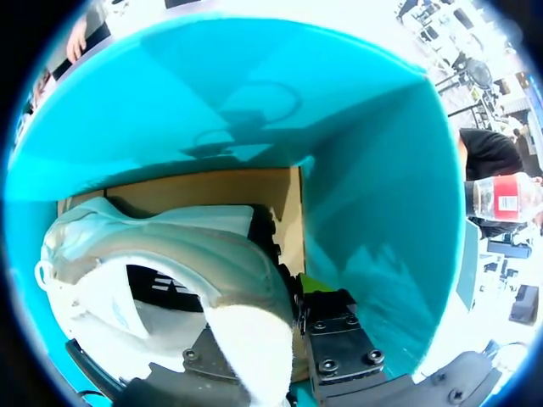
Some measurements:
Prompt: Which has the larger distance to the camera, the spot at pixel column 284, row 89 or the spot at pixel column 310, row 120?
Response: the spot at pixel column 310, row 120

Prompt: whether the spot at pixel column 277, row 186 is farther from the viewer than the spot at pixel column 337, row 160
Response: yes

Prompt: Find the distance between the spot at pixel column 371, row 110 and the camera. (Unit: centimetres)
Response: 6.2 centimetres

